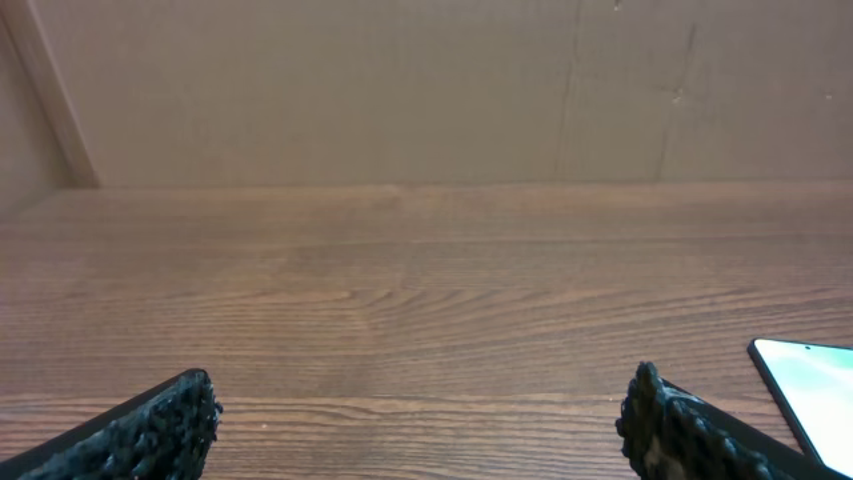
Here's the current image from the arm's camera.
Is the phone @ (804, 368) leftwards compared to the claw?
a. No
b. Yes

a

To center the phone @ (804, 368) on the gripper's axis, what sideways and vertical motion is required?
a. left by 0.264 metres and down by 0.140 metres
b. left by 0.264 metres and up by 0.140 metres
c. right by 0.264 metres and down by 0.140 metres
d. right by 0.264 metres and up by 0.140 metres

c

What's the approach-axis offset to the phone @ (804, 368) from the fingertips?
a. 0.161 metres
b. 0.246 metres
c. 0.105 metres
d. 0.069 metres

a

